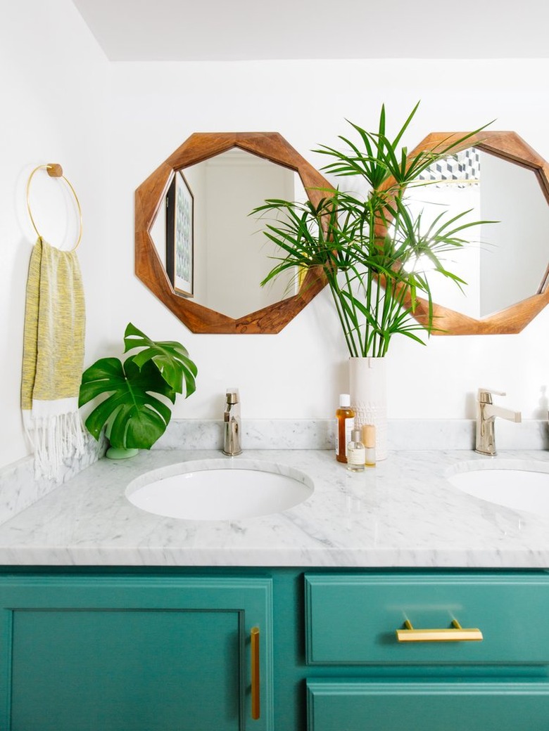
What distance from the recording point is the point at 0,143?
825mm

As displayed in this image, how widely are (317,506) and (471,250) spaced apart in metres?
1.01

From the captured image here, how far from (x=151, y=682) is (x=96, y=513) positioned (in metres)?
0.33

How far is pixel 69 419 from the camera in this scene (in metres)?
1.02

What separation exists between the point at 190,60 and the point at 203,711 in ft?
5.85

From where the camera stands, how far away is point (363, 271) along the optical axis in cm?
132

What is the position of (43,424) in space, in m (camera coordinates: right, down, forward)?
(-0.56, 0.14, 0.93)

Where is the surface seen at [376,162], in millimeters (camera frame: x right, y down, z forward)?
(274, -543, 1026)

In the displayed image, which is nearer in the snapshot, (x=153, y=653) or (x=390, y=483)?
(x=153, y=653)

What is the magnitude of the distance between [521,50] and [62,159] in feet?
4.88

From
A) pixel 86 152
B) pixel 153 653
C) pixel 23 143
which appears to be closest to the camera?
pixel 153 653

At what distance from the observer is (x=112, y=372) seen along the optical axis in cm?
115

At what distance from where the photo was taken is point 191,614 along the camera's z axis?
2.25 feet

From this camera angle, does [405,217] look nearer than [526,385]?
Yes

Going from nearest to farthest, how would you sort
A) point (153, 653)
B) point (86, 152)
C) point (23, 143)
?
point (153, 653) → point (23, 143) → point (86, 152)

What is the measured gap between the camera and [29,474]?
2.88 feet

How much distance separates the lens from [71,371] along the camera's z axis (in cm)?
99

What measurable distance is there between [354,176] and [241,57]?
1.83ft

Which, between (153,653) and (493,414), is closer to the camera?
(153,653)

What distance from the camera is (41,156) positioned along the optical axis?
0.96 m

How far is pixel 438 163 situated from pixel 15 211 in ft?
4.16

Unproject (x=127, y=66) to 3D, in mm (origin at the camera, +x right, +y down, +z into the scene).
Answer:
(-507, -1030, 1320)

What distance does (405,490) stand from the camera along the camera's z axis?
3.07ft
